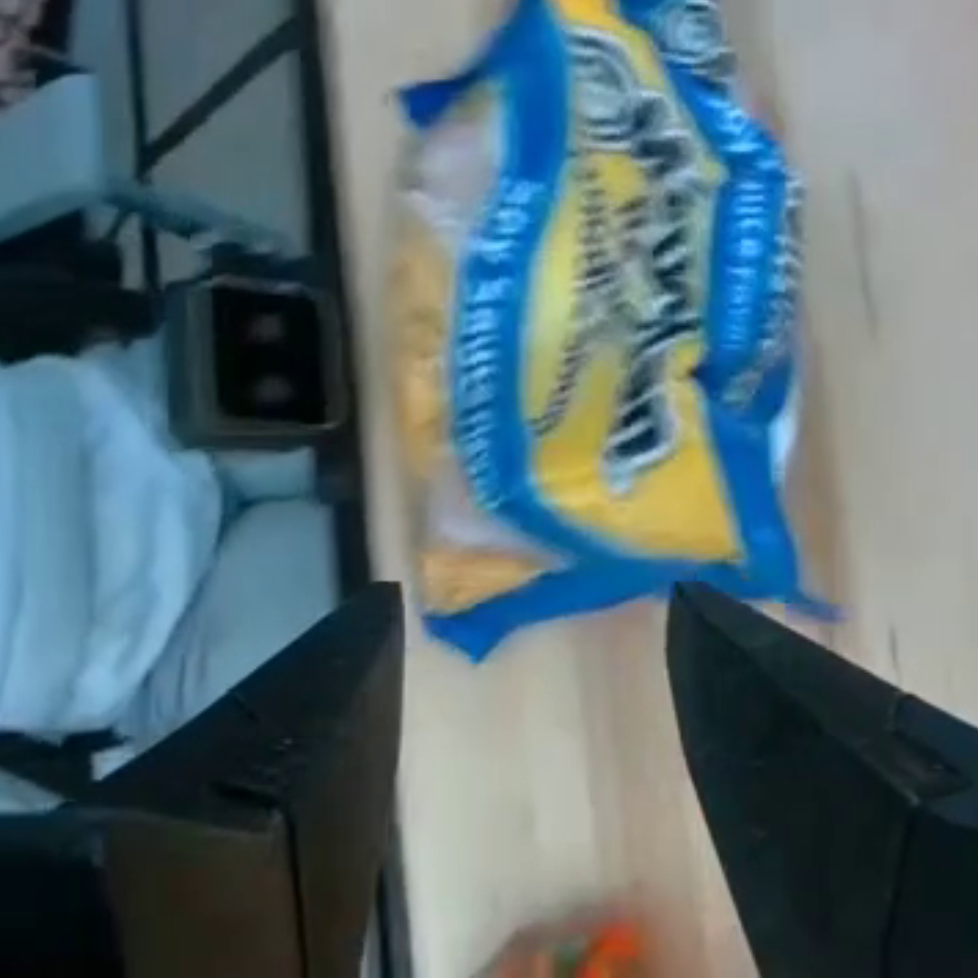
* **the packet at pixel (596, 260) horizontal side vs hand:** Right
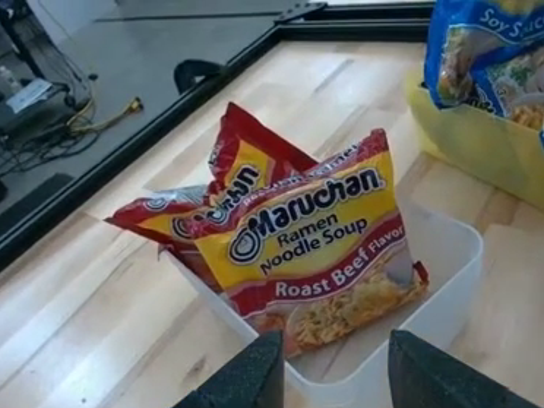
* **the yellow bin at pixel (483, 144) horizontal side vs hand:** Right
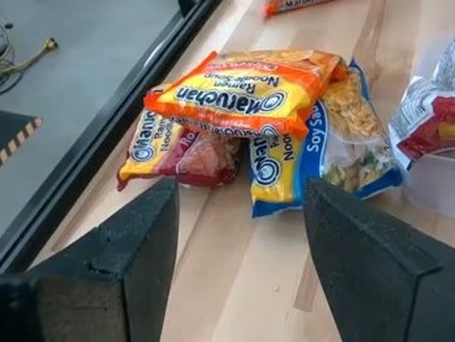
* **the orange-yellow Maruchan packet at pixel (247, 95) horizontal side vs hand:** Right
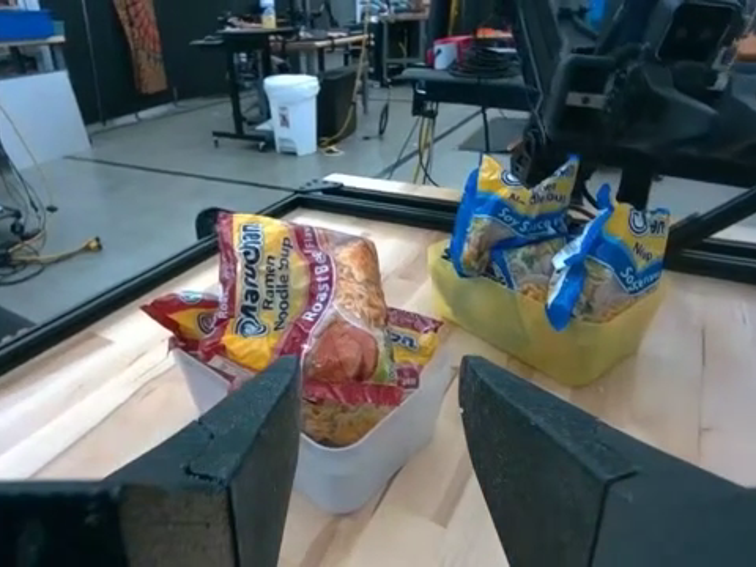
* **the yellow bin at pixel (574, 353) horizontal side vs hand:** Right
